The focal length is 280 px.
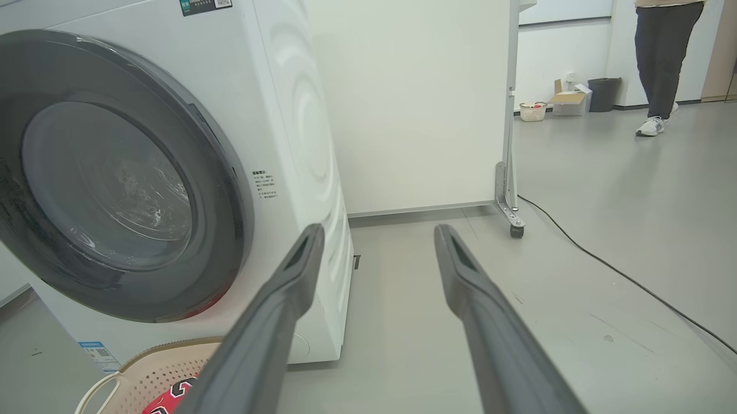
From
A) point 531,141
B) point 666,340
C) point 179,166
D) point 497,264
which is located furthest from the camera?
point 531,141

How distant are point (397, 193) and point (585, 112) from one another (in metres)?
2.51

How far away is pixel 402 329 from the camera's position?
0.68 metres

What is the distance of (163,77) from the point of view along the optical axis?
349mm

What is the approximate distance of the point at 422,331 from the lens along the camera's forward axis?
66.7cm

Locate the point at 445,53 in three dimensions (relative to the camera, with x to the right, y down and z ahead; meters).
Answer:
(0.255, -0.474, 0.878)

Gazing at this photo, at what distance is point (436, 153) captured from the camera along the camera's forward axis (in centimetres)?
102.2

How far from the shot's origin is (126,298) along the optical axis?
45.0 centimetres

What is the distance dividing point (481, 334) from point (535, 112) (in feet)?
9.79

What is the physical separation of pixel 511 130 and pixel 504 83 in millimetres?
162

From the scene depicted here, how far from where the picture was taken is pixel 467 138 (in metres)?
0.99

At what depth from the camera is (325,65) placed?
90.6 centimetres

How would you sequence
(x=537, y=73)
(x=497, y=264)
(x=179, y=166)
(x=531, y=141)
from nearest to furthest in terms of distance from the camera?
(x=179, y=166) → (x=497, y=264) → (x=531, y=141) → (x=537, y=73)

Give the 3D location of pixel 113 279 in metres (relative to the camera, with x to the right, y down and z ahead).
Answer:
(-0.406, 0.121, 0.449)

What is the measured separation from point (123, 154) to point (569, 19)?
11.355ft

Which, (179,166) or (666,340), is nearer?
(179,166)

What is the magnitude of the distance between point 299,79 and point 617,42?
3.33 metres

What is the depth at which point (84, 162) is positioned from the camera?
1.426 feet

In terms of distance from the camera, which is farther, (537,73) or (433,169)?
(537,73)

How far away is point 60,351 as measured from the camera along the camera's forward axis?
77.9cm

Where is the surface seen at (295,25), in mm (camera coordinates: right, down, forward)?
(-125, -330, 514)

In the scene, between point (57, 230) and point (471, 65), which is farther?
point (471, 65)

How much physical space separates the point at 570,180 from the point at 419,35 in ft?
3.25
